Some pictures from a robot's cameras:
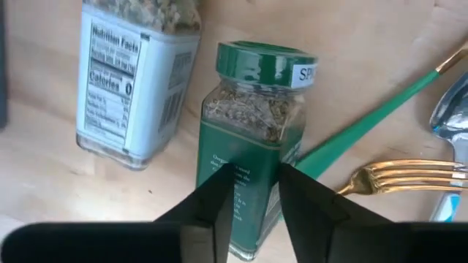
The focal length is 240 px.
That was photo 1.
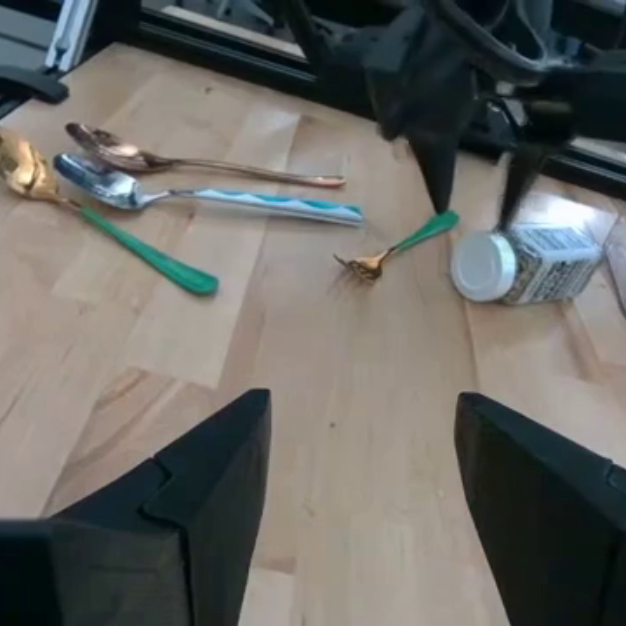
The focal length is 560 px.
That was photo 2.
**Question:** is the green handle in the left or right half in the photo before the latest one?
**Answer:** right

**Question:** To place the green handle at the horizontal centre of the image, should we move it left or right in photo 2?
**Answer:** right

